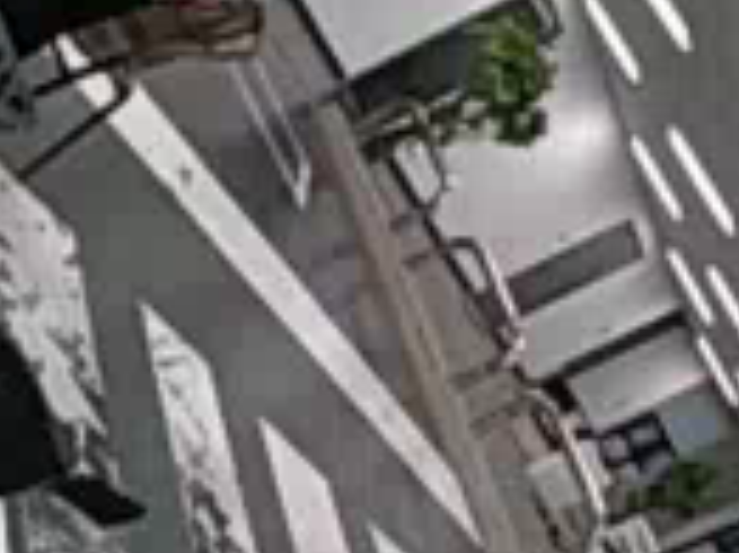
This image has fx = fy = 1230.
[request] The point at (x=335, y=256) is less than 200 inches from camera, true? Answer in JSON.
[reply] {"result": false}
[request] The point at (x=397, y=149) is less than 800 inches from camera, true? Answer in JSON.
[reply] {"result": true}
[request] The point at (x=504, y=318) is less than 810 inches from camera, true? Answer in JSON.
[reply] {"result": true}
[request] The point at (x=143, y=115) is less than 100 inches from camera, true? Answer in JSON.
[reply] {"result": false}
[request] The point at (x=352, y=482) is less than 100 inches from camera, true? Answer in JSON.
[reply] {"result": false}
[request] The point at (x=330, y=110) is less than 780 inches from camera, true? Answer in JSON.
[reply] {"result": true}
